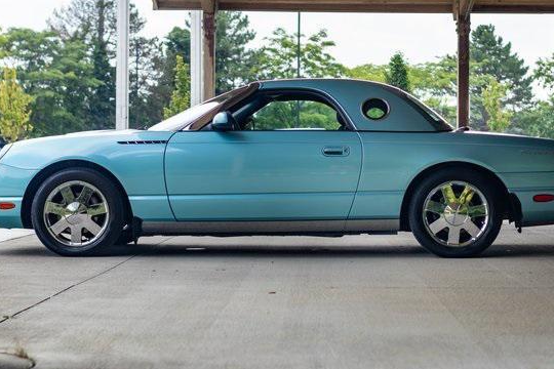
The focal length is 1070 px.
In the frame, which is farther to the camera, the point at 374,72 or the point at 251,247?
the point at 374,72

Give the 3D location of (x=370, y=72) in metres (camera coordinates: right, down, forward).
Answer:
(6.39, -7.65, 72.61)

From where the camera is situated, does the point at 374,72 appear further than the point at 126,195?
Yes

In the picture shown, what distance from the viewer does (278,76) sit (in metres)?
65.7

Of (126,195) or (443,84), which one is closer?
(126,195)

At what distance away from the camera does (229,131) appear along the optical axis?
30.2ft

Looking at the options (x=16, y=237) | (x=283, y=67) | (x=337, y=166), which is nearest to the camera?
(x=337, y=166)

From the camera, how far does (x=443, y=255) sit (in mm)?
9161

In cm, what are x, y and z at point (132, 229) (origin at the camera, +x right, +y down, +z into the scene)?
(-125, 39, 925)

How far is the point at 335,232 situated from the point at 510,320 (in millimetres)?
3427

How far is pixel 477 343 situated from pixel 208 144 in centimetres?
449

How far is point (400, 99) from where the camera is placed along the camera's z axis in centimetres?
935

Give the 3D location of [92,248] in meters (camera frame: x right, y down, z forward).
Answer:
(-1.59, 0.55, 9.22)

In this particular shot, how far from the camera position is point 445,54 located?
76.2 meters

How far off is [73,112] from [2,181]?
232 feet

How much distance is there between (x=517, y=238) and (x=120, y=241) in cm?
456

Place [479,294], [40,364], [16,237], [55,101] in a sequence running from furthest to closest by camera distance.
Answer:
[55,101] > [16,237] > [479,294] > [40,364]

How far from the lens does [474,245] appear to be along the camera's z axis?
29.9 feet

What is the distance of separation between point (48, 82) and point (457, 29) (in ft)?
203

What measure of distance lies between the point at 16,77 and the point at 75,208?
6730cm

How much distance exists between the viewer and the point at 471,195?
29.7 feet

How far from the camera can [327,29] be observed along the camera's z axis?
63.0 meters

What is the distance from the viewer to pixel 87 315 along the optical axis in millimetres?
6038
